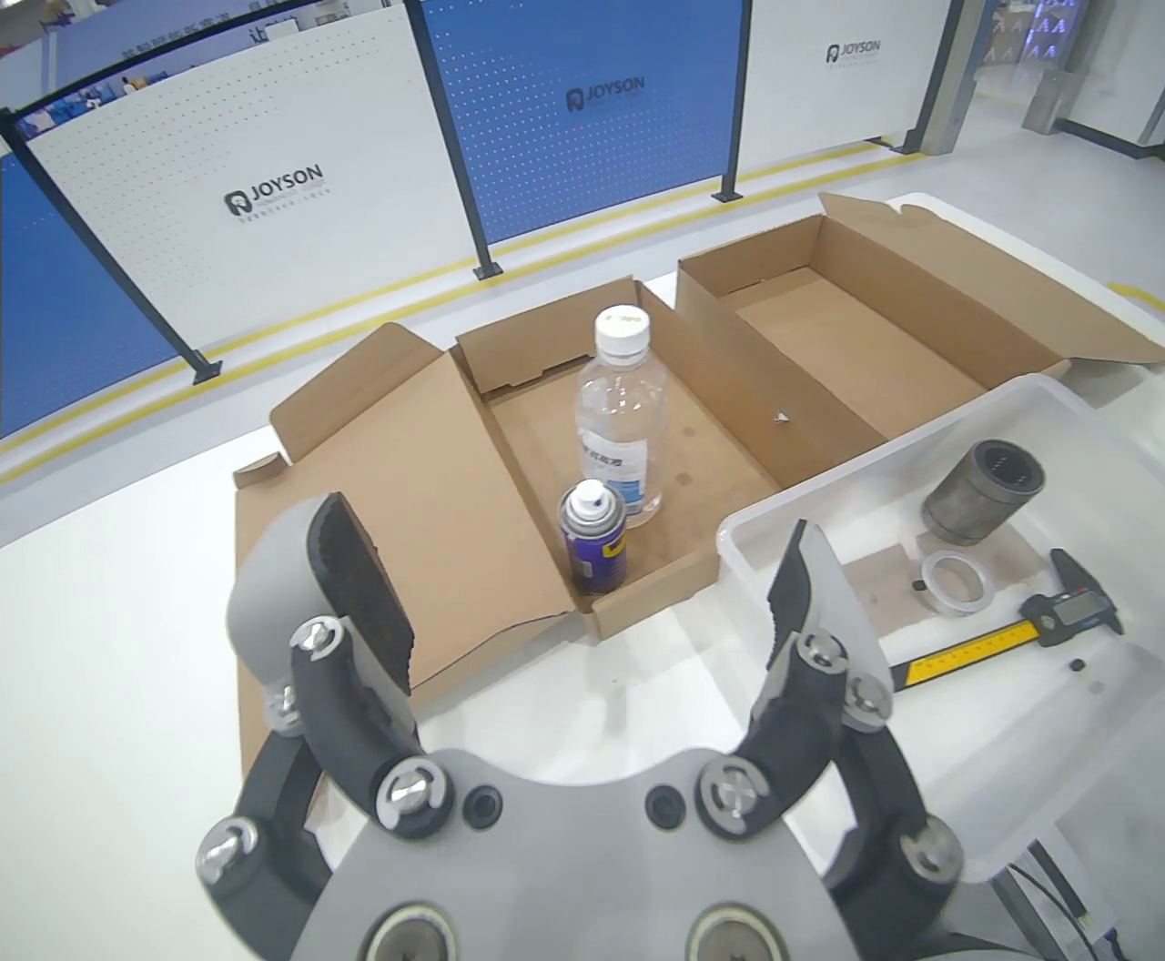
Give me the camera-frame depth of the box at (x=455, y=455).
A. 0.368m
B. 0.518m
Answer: A.
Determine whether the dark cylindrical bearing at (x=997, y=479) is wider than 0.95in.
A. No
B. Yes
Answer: B.
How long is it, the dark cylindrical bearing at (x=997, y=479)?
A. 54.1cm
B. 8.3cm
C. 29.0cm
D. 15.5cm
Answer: B.
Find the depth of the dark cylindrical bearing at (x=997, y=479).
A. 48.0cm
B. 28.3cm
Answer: B.
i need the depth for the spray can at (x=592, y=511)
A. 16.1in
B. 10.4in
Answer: B.
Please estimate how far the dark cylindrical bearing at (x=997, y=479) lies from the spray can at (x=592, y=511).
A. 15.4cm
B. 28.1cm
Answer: B.
